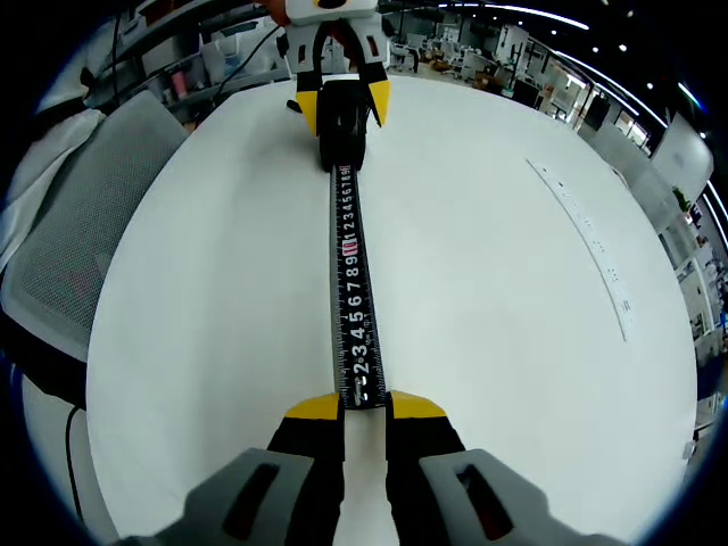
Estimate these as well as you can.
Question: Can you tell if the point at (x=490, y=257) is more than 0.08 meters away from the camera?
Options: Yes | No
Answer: Yes

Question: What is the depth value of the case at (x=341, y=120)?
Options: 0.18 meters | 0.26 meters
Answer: 0.18 meters

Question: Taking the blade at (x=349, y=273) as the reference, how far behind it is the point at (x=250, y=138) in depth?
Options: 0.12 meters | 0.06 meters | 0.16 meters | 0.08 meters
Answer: 0.12 meters

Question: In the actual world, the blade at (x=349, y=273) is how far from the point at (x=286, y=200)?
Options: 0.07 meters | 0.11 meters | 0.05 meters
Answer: 0.11 meters

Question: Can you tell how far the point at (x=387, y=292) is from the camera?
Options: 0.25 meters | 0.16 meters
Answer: 0.16 meters

